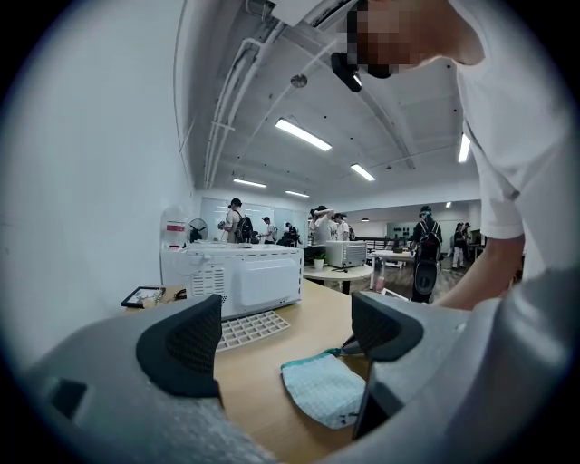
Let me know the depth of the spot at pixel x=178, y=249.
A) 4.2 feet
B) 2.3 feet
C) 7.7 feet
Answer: A
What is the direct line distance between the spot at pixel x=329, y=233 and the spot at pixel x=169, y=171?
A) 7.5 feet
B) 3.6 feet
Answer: A
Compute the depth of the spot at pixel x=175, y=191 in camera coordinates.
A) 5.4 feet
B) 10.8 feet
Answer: A
